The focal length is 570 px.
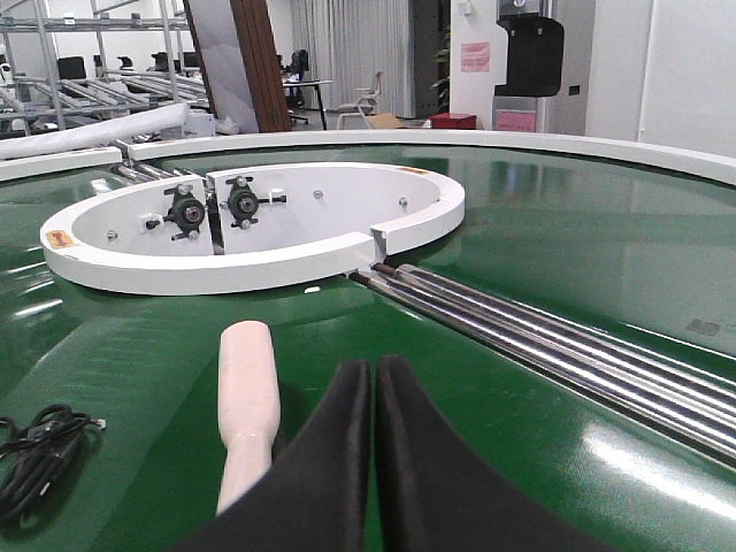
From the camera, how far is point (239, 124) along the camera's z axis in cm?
224.9

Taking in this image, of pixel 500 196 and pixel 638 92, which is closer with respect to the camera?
pixel 500 196

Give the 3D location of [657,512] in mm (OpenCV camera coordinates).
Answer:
(163, 144, 324)

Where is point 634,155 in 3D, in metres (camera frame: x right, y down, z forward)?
(0.577, -0.221, 1.246)

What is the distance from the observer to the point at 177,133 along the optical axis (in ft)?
6.565

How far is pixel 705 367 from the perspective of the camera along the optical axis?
465mm

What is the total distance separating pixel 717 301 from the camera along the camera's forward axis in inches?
22.90

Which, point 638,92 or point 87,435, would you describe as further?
point 638,92

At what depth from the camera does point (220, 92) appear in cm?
228.7

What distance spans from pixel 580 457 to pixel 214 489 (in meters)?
0.233

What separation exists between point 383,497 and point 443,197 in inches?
31.16

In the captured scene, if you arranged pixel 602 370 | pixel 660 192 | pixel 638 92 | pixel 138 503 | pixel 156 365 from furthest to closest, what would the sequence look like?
pixel 638 92 > pixel 660 192 > pixel 156 365 > pixel 602 370 > pixel 138 503

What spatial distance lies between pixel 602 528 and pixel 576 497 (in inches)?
0.96

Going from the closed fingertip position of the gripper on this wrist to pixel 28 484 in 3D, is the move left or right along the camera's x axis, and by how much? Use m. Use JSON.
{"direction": "left", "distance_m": 0.207}

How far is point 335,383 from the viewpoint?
0.103m

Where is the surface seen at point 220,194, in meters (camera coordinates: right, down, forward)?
(-0.291, -0.123, 1.122)

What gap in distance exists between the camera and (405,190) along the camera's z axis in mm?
1071

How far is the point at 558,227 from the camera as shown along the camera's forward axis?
84.4 cm

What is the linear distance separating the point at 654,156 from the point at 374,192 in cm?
59.6

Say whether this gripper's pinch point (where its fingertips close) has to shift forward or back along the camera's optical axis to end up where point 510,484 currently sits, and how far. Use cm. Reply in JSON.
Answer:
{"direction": "back", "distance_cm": 4.9}

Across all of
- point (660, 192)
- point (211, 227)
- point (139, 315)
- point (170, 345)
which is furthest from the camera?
point (211, 227)

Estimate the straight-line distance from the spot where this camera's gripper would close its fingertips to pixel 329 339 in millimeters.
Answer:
421

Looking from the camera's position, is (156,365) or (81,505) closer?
(81,505)

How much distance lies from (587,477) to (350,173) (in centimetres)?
87.1

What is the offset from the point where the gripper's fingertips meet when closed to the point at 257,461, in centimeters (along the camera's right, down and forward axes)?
(-5.4, 7.0, 15.8)

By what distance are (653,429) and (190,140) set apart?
1477 mm

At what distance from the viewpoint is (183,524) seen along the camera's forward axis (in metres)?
0.332
